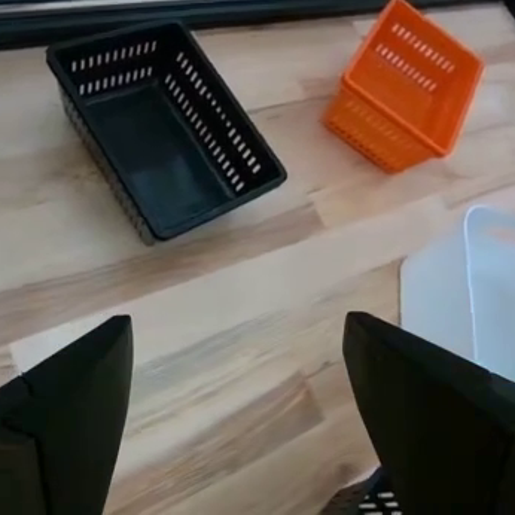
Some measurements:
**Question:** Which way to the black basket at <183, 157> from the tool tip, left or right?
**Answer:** Left

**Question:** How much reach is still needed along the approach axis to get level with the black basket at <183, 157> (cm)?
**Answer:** Roughly 30.0 cm

